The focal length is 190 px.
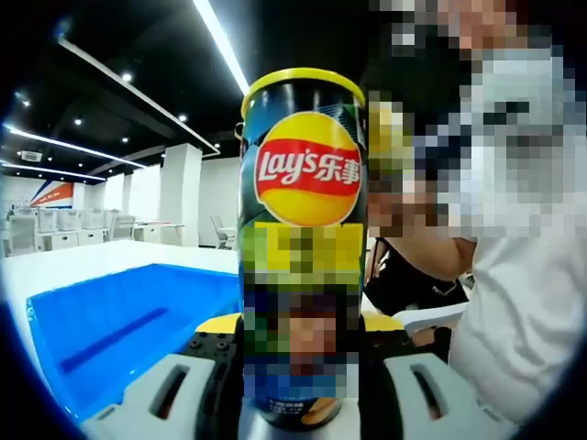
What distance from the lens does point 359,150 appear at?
72 mm

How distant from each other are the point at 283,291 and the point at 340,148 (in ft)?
0.187

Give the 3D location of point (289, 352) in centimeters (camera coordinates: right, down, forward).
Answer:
(-0.4, 5.4, 6.8)

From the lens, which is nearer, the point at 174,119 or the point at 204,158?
the point at 174,119

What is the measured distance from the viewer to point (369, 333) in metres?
0.075

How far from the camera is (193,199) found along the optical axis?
12.430ft

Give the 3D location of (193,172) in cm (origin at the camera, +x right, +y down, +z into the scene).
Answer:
(-236.0, -112.4, 372.5)

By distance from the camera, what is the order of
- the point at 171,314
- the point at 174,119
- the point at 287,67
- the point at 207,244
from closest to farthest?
the point at 171,314 < the point at 287,67 < the point at 174,119 < the point at 207,244

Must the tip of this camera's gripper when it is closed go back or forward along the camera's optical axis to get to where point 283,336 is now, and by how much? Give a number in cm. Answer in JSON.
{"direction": "back", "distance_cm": 5.6}

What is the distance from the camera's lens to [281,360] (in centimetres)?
6.7

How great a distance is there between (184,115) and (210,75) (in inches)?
47.85

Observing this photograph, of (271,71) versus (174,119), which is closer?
(271,71)

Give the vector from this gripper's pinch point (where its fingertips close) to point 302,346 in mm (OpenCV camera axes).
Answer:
(4, 0, -56)

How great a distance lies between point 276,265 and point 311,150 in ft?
0.140

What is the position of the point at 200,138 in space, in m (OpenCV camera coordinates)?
(-2.210, -1.887, 3.613)

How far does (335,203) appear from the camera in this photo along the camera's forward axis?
6.7 cm

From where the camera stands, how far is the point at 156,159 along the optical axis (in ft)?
13.294

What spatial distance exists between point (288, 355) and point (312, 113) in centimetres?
9.7

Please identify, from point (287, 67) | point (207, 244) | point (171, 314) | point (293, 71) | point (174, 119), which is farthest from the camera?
point (207, 244)

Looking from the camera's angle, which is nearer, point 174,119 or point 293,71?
point 293,71

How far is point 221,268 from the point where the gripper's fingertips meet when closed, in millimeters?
441

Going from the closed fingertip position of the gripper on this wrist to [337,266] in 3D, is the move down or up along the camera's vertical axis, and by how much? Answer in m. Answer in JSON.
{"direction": "up", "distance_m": 0.035}

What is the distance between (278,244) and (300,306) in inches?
1.00

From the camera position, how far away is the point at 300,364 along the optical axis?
0.066 metres

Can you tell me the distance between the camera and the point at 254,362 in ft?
0.225

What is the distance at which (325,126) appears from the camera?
65 mm

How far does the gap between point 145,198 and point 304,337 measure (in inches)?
223.67
